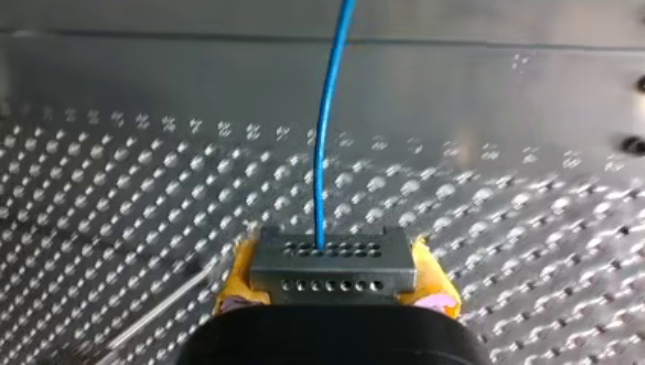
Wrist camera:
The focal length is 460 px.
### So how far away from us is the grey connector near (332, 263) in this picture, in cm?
11.2 cm

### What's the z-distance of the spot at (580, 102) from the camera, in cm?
22.8 cm

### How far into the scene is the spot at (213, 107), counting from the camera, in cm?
28.8 cm

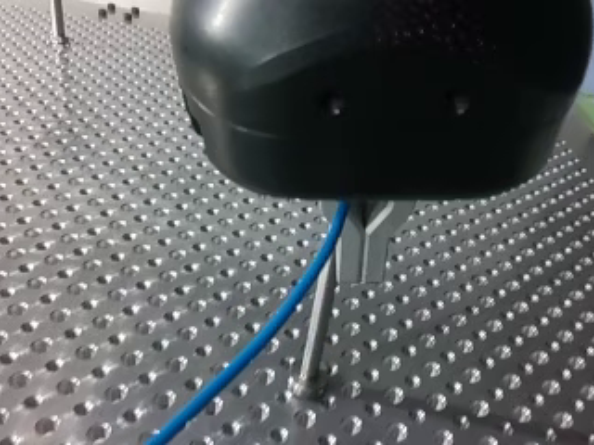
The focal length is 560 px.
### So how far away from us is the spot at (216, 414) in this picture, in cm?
23.6 cm

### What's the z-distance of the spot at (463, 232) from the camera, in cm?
38.3 cm

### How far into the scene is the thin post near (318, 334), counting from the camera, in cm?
23.3 cm

